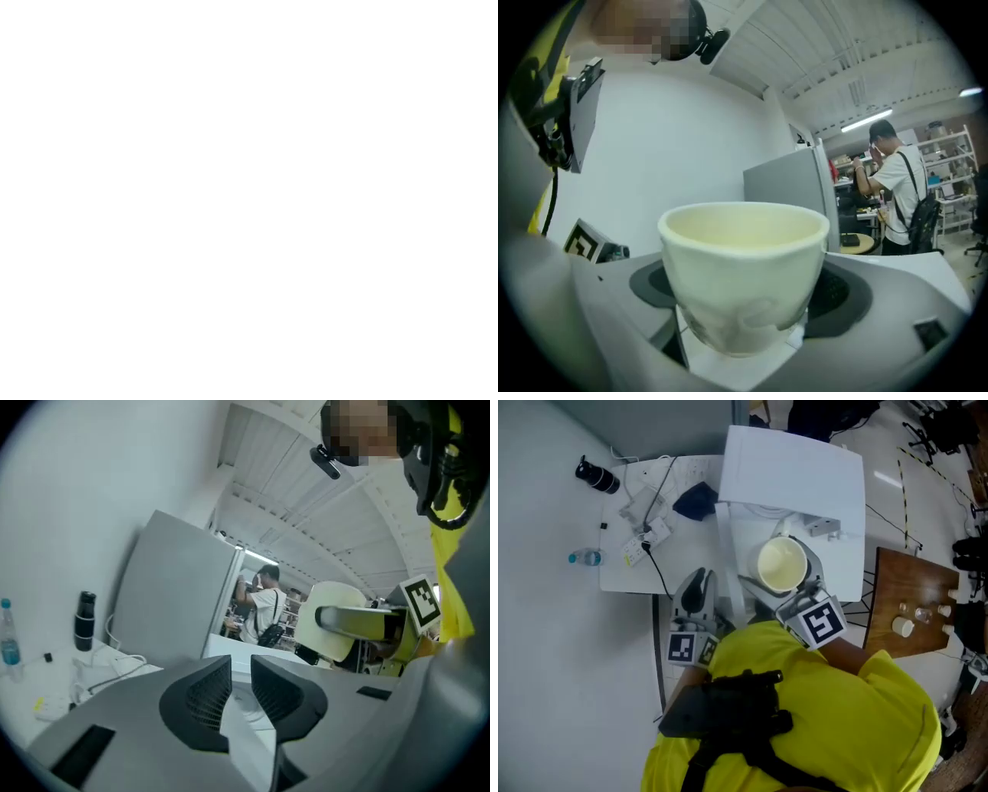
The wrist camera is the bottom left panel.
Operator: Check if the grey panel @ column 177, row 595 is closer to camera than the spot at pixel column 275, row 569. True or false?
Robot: true
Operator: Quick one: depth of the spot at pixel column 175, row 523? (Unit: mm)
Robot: Approximately 520mm.
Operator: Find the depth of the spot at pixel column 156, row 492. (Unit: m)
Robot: Close to 0.512m.
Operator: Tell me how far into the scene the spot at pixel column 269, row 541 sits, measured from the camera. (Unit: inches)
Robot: Estimated at 107.2in.
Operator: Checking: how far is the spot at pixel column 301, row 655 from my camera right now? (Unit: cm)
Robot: It's about 262.0cm away.
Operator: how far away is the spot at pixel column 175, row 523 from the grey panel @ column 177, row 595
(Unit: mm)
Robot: Estimated: 358mm.
